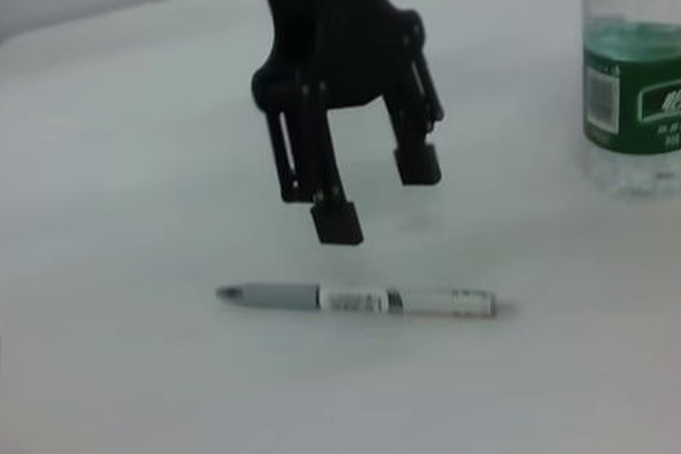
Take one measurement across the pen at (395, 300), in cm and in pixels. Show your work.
Real size ≈ 13.9 cm
Edge pixels: (217, 293), (497, 304)
Size in pixels = √((497 - 217)² + (304 - 293)²) = 280 px
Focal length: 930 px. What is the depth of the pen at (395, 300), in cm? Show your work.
Distance = focal length × real size / size in pixels = 930 × 13.9 / 280 = 46.2 cm
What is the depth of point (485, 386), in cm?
40.0
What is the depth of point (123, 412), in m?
0.420
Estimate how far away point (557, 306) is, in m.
0.435
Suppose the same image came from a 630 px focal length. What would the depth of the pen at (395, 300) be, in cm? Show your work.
Distance = focal length × real size / size in pixels = 630 × 13.9 / 280 = 31.3 cm
